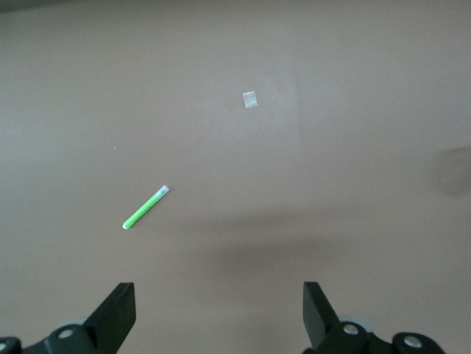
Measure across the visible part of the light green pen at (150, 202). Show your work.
Actual size ≈ 13.4 cm
Edge pixels: (123, 228), (167, 187)
Size in the image = √((167 − 123)² + (228 − 187)²) = 60 px
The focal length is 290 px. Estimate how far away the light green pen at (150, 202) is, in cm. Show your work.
Depth = focal length × actual size / size in the image = 290 × 13.4 / 60 = 64.8 cm
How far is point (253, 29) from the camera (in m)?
0.557
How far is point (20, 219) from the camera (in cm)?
65.0
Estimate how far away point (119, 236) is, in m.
0.630
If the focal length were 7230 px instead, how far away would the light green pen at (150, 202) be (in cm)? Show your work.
Depth = focal length × actual size / size in the image = 7230 × 13.4 / 60 = 1614.7 cm
